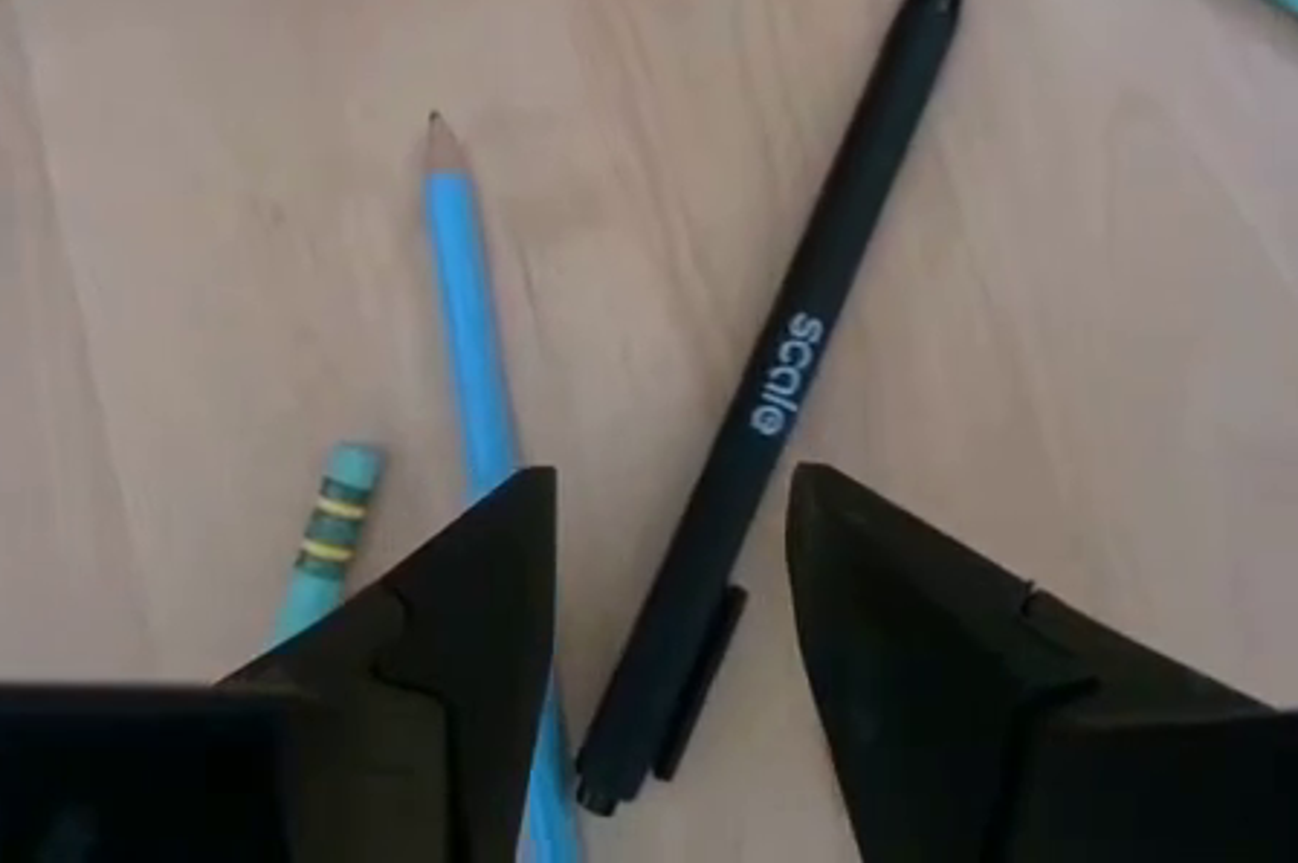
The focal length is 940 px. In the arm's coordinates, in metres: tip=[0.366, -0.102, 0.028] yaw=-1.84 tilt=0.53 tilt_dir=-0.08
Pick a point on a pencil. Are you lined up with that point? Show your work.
Pencil: at (476, 366)
Where the gripper would land: (676, 515)
Gap right in the picture ≈ -0.030 m
Gap up in the picture ≈ 0.023 m
Picture right, in the arm's axes = (cos(yaw), sin(yaw)) = (cos(-1.84), sin(-1.84)) = (-0.266, -0.964)
Picture up, in the arm's axes = (-sin(yaw), cos(yaw)) = (0.964, -0.266)
Move = gap right × picture right + gap up × picture up = -0.030 × (-0.266, -0.964) + 0.023 × (0.964, -0.266) = (0.030, 0.023) m
New position = tip + move = (0.366, -0.102) + (0.030, 0.023) = (0.396, -0.079) m
Length of the move = √(0.030² + 0.023²) = 0.038 m
Lined up (within 0.02 m)? 0.038 ≥ 0.02, so no
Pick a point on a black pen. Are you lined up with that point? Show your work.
Black pen: at (688, 612)
Where the gripper would land: (676, 515)
Gap right in the picture ≈ 0.002 m
Gap up in the picture ≈ -0.014 m
Picture right, in the arm's axes = (cos(yaw), sin(yaw)) = (cos(-1.84), sin(-1.84)) = (-0.266, -0.964)
Picture up, in the arm's axes = (-sin(yaw), cos(yaw)) = (0.964, -0.266)
Move = gap right × picture right + gap up × picture up = 0.002 × (-0.266, -0.964) + (-0.014) × (0.964, -0.266) = (-0.014, 0.002) m
New position = tip + move = (0.366, -0.102) + (-0.014, 0.002) = (0.352, -0.100) m
Length of the move = √((-0.014)² + 0.002²) = 0.014 m
Lined up (within 0.02 m)? 0.014 < 0.02, so yes
